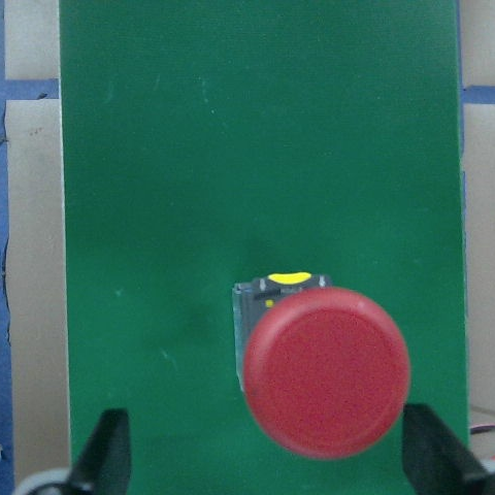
1. Does the red cap fit in 0.02 meters of space side to side? Answer yes or no.
no
2. At what distance from the camera does the red cap appear? (Unit: meters) Tell me briefly.
Close to 0.136 meters.
